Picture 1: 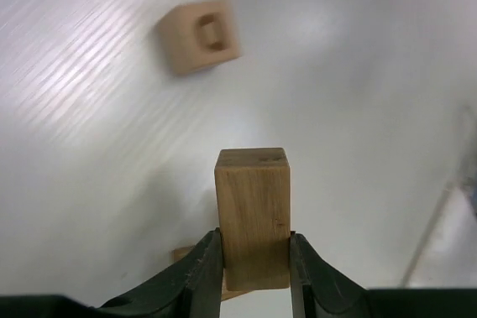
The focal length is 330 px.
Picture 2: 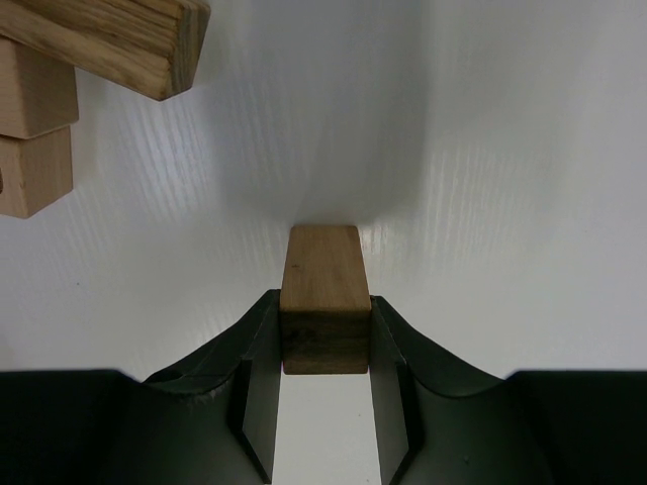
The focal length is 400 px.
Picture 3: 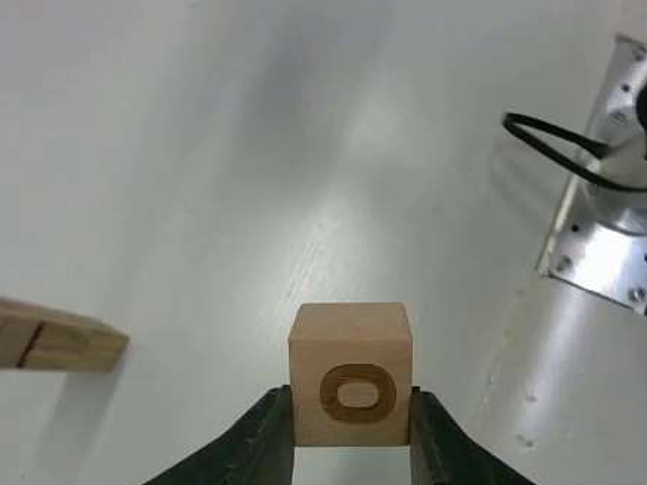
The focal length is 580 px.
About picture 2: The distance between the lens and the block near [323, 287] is 135 millimeters.
